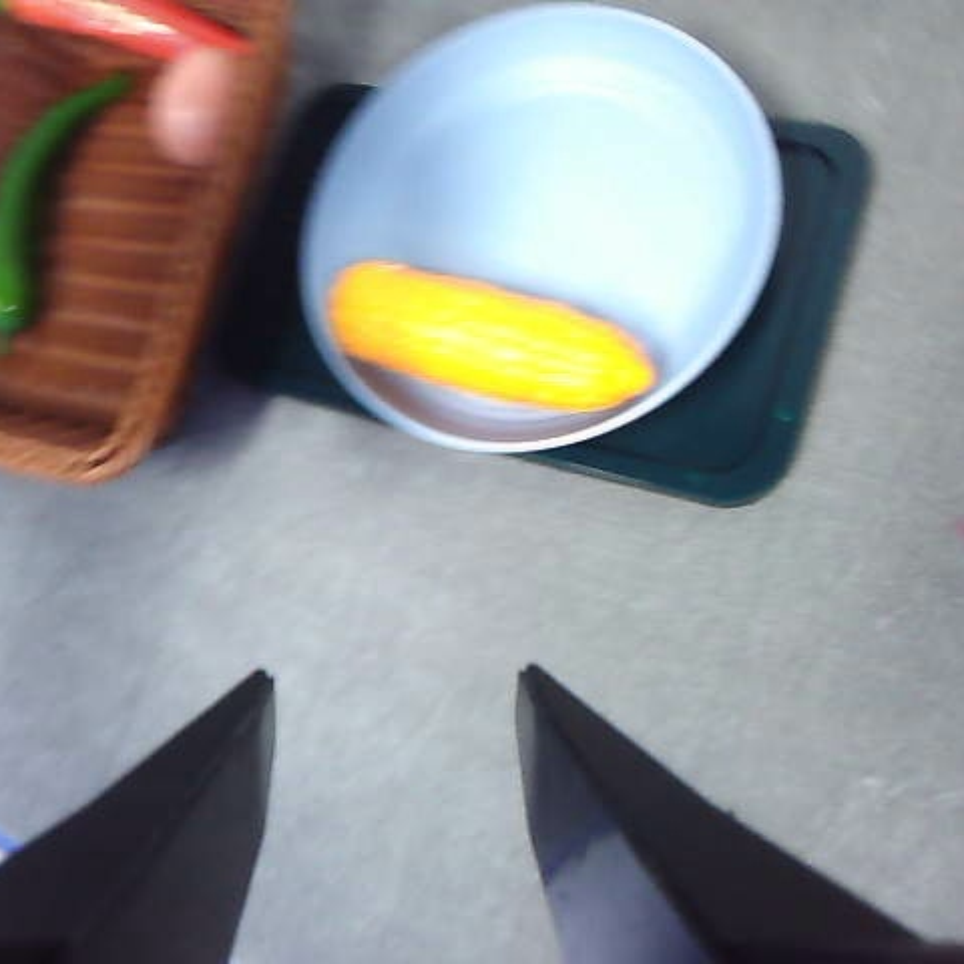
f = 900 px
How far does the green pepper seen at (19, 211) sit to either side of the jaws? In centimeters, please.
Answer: 19.4 cm to the left
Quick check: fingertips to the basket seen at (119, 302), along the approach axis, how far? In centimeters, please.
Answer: 36.3 cm
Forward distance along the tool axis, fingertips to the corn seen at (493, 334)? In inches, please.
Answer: 9.8 in
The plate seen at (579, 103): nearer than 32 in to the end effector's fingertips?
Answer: yes
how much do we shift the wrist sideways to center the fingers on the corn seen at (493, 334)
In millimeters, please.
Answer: 39 mm to the right
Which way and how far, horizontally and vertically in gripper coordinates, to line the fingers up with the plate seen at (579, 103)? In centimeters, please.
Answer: 8.3 cm to the right and 8.2 cm up
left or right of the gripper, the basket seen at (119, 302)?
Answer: left
